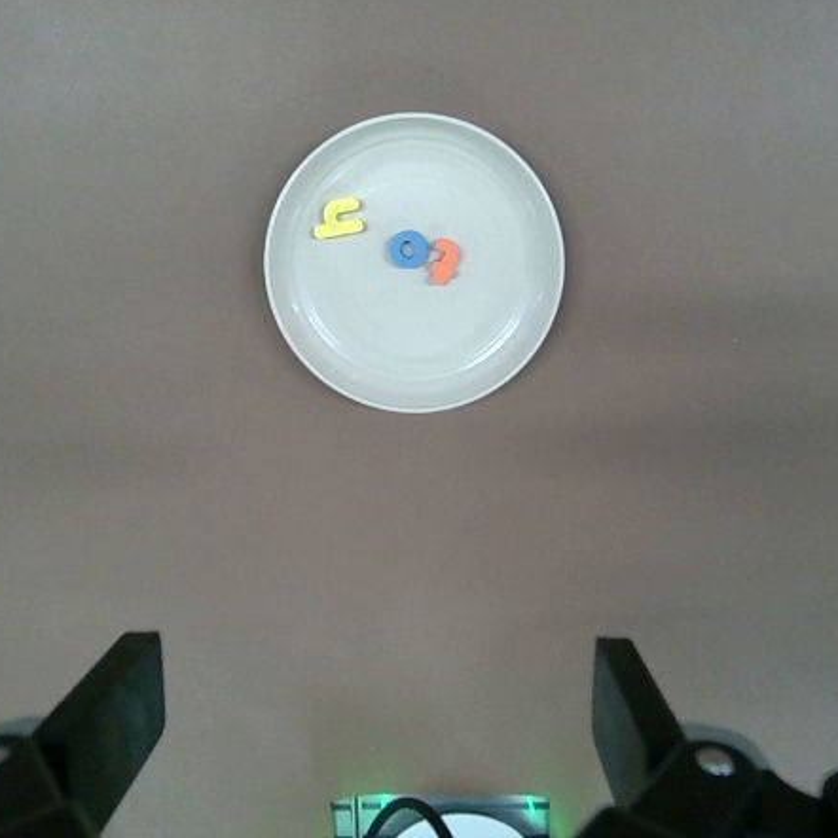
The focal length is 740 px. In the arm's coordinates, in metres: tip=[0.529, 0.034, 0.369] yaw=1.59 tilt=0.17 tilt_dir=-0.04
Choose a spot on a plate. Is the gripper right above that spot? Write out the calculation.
Plate: at (397, 340)
Spot straight below the gripper: (417, 322)
Gap right in the image: about -0.014 m
Gap up in the image: about -0.013 m
Image right, in the arm's axes = (cos(yaw), sin(yaw)) = (cos(1.59), sin(1.59)) = (-0.019, 1.000)
Image up, in the arm's axes = (-sin(yaw), cos(yaw)) = (-1.000, -0.019)
Move = gap right * image right + gap up * image up = -0.014 * (-0.019, 1.000) + (-0.013) * (-1.000, -0.019) = (0.013, -0.014) m
Target = tip + move = (0.529, 0.034) + (0.013, -0.014) = (0.542, 0.020) m
Length of the move = sqrt(0.013^2 + (-0.014)^2) = 0.019 m
Lined up (within 0.02 m)? 0.019 < 0.02, so yes
